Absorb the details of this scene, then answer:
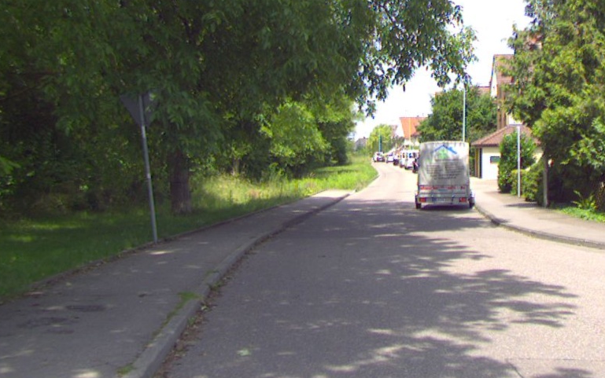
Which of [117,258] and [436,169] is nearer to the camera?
[117,258]

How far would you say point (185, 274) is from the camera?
10.0 m

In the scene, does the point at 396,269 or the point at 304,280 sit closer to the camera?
the point at 304,280

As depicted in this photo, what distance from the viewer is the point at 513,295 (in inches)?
368

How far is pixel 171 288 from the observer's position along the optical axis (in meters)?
8.94

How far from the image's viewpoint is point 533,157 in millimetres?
31585

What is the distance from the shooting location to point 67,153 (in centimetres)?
3157

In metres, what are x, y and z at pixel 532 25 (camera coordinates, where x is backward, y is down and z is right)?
(-21.82, -4.45, 6.52)

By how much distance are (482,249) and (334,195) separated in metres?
20.4

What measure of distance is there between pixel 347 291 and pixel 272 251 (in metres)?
4.36

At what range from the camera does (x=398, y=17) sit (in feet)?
50.0

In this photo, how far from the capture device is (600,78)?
1851 centimetres

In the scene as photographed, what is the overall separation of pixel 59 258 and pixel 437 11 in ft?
30.7

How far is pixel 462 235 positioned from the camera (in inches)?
646

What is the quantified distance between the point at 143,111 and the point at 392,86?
480 cm

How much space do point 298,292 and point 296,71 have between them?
22.3 feet

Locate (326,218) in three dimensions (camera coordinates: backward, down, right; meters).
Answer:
(-21.79, 0.77, 0.70)

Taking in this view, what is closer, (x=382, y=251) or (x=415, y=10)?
(x=382, y=251)

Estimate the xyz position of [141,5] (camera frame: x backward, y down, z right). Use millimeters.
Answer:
(-16086, -3627, -3294)

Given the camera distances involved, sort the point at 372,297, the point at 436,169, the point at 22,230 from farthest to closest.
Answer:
the point at 436,169
the point at 22,230
the point at 372,297

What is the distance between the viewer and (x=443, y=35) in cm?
1773

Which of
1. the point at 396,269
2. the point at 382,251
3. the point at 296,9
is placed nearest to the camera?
the point at 396,269

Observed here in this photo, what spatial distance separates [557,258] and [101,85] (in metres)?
8.61
